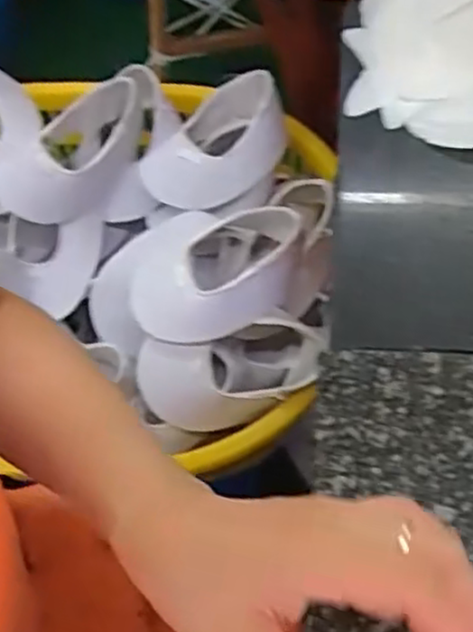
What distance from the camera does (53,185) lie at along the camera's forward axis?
815 millimetres

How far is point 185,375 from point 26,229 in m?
0.273

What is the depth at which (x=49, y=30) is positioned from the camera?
1.905m

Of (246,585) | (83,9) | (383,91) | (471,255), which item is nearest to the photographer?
(246,585)

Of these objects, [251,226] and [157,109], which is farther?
[157,109]

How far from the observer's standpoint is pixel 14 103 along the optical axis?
80.8cm

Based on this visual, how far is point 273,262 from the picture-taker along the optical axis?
0.648 metres

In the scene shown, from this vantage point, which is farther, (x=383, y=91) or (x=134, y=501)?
(x=383, y=91)

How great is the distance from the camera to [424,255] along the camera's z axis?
0.679 metres

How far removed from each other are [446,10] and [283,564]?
49.3 cm

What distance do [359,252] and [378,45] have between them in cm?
21.7

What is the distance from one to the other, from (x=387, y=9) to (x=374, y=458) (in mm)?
395

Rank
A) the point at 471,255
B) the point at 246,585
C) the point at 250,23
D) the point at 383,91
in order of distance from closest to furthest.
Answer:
the point at 246,585, the point at 383,91, the point at 471,255, the point at 250,23

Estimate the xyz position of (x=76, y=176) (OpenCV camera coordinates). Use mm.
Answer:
(-175, -153, 810)

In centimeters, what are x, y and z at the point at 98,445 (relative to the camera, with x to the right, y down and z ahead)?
(-6.3, 5.9, 33.5)

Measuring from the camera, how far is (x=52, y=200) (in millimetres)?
820

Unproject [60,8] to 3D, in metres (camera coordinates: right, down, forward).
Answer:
(-0.439, -0.771, 1.862)

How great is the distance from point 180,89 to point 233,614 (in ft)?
2.348

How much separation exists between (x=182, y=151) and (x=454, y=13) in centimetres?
31.7

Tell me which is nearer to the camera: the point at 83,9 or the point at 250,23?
the point at 250,23

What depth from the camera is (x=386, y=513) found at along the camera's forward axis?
0.280 metres

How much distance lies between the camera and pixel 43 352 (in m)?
0.397

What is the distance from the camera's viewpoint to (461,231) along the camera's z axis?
0.605 metres
